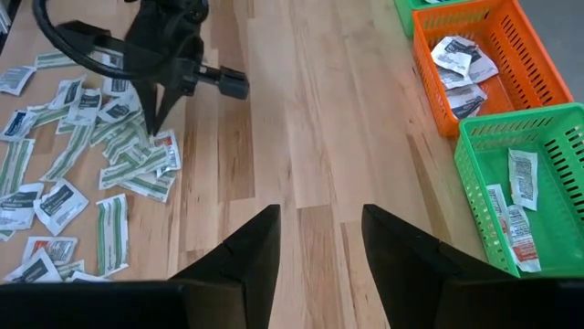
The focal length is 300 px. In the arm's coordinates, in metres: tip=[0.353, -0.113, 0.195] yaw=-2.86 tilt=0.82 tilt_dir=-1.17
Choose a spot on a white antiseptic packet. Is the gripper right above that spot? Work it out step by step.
White antiseptic packet: pixel (57, 246)
Spot straight below the gripper: (335, 273)
Gap right in the image ≈ -0.308 m
Gap up in the image ≈ 0.031 m
Image right, in the arm's axes = (cos(yaw), sin(yaw)) = (cos(-2.86), sin(-2.86)) = (-0.961, -0.278)
Image up, in the arm's axes = (-sin(yaw), cos(yaw)) = (0.278, -0.961)
Move = gap right × image right + gap up × image up = -0.308 × (-0.961, -0.278) + 0.031 × (0.278, -0.961) = (0.305, 0.056) m
New position = tip + move = (0.353, -0.113) + (0.305, 0.056) = (0.658, -0.057) m
Length of the move = √(0.305² + 0.056²) = 0.310 m
Lined up (within 0.02 m)? 0.310 ≥ 0.02, so no
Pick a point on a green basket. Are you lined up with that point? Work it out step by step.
Green basket: pixel (542, 131)
Spot straight below the gripper: (335, 273)
Gap right in the image ≈ 0.214 m
Gap up in the image ≈ 0.127 m
Image right, in the arm's axes = (cos(yaw), sin(yaw)) = (cos(-2.86), sin(-2.86)) = (-0.961, -0.278)
Image up, in the arm's axes = (-sin(yaw), cos(yaw)) = (0.278, -0.961)
Move = gap right × image right + gap up × image up = 0.214 × (-0.961, -0.278) + 0.127 × (0.278, -0.961) = (-0.170, -0.182) m
New position = tip + move = (0.353, -0.113) + (-0.170, -0.182) = (0.183, -0.295) m
Length of the move = √((-0.170)² + (-0.182)²) = 0.249 m
Lined up (within 0.02 m)? 0.249 ≥ 0.02, so no
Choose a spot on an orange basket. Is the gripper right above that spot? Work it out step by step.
Orange basket: pixel (526, 87)
Spot straight below the gripper: (335, 273)
Gap right in the image ≈ 0.215 m
Gap up in the image ≈ 0.180 m
Image right, in the arm's axes = (cos(yaw), sin(yaw)) = (cos(-2.86), sin(-2.86)) = (-0.961, -0.278)
Image up, in the arm's axes = (-sin(yaw), cos(yaw)) = (0.278, -0.961)
Move = gap right × image right + gap up × image up = 0.215 × (-0.961, -0.278) + 0.180 × (0.278, -0.961) = (-0.157, -0.233) m
New position = tip + move = (0.353, -0.113) + (-0.157, -0.233) = (0.196, -0.346) m
Length of the move = √((-0.157)² + (-0.233)²) = 0.281 m
Lined up (within 0.02 m)? 0.281 ≥ 0.02, so no
